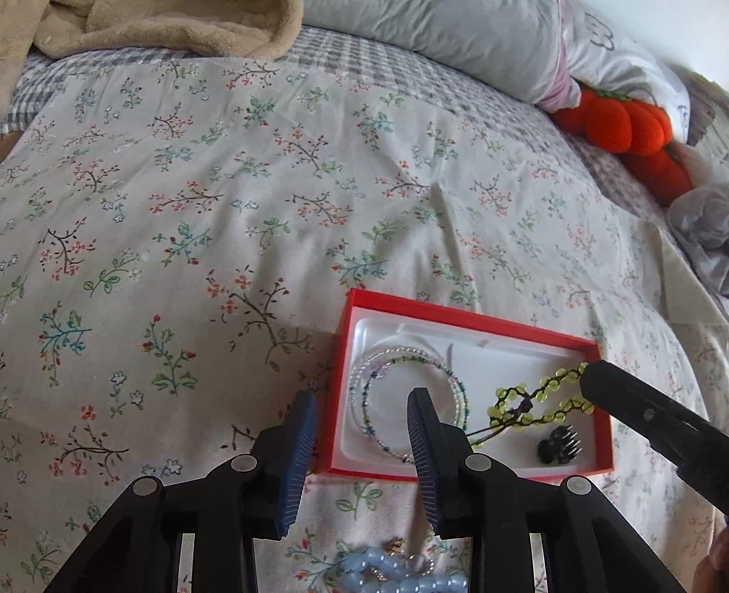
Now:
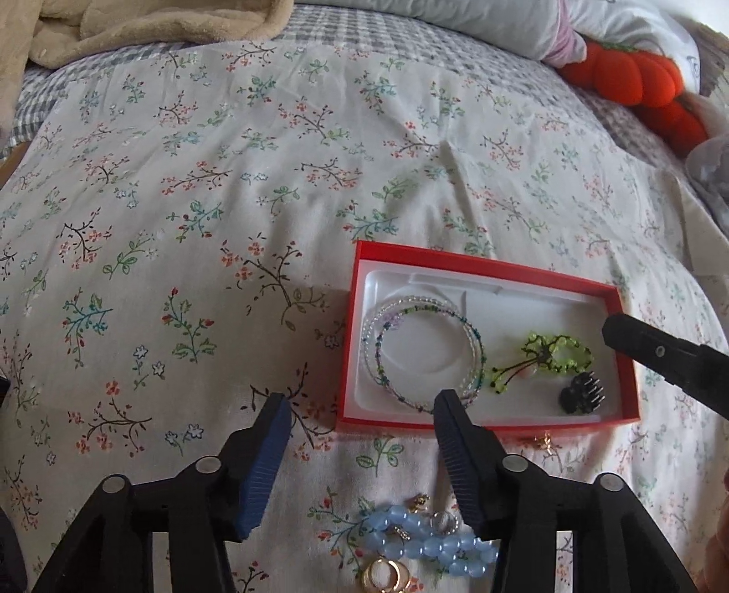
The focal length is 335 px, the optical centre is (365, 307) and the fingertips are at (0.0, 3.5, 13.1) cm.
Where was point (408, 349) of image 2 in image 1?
[394, 399]
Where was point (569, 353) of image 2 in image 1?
[549, 405]
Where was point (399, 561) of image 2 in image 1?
out of view
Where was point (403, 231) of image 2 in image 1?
[391, 275]
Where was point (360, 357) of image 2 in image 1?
[347, 405]
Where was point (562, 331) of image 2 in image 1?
[543, 385]
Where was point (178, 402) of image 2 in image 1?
[157, 435]
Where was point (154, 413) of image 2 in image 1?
[131, 444]
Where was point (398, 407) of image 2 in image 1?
[382, 457]
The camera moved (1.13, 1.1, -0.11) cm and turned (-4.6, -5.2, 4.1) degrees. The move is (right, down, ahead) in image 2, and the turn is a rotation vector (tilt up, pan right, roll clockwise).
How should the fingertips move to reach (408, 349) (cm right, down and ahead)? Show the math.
In image 1: (394, 399)
Lens distortion: small
Without the rotation = (394, 399) rotated by (4.6, 5.2, -4.1) degrees = (430, 368)
Disparity in x = 430 - 408 = 22 px
Pixels from centre = 430 - 365 = 65 px
Depth = (focal length * move right - pixels from centre * move ahead) / disparity = (335 * 1.13 - 65 * (-0.11)) / 22 = (378.55 - (-7.15)) / 22 = 385.7 / 22 = 17.5 cm
Right of the camera = (x - centre x) * depth / focal length = (408 - 365) * 17.5 / 335 = 2.2 cm
Down from the camera = (y - centre y) * depth / focal length = (349 - 307) * 17.5 / 335 = 2.2 cm
From the fingertips = (right, down, depth) - fingertips = (2.2, 2.2, 17.5) - (0.0, 3.5, 13.1) = (2.2, -1.3, 4.4) cm
If I closed now, would that point be between the fingertips? no
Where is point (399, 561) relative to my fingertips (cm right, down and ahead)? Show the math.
In image 1: out of view, so can't triangulate
Depth ≈ 15.2 cm
Right of the camera ≈ 2.0 cm
Down from the camera ≈ 14.7 cm
From the fingertips = (right, down, depth) - fingertips = (2.0, 14.7, 15.2) - (0.0, 3.5, 13.1) = (2.0, 11.2, 2.1) cm
If I closed now, would that point be between the fingertips? no
